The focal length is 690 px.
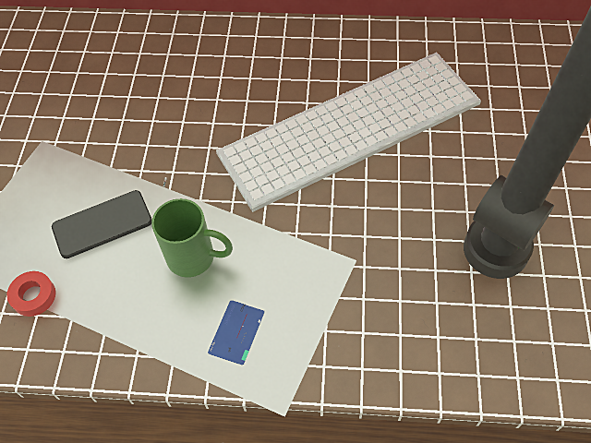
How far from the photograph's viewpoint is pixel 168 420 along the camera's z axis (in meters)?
1.586

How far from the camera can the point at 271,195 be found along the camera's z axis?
1068 mm

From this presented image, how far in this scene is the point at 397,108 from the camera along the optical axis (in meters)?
1.147

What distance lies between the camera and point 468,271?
100.5 cm

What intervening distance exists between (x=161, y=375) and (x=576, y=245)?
634 millimetres

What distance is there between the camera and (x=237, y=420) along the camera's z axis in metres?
1.582

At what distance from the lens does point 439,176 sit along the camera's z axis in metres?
1.093

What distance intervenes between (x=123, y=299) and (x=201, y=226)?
0.567ft

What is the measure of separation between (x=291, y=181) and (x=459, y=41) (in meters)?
0.438

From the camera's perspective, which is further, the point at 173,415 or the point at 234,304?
the point at 173,415

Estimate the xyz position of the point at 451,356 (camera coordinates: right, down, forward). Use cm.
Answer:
(21.3, 18.5, 93.9)

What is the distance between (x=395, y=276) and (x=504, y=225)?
180mm

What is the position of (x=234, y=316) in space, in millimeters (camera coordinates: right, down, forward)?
(-88, 135, 978)

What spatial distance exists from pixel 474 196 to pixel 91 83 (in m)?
0.689

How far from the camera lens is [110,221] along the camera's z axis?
1.059m

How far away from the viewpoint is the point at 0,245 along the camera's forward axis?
105.1 centimetres

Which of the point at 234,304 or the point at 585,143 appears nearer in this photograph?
the point at 234,304

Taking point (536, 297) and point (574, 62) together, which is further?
point (536, 297)

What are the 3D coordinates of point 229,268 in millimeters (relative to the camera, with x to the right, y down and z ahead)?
(-98, 69, 1019)

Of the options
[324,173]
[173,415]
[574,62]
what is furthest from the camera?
[173,415]

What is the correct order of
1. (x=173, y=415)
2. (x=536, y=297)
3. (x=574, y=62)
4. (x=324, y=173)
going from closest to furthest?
(x=574, y=62) → (x=536, y=297) → (x=324, y=173) → (x=173, y=415)

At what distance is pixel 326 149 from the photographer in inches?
43.59

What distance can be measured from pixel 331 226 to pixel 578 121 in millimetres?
402
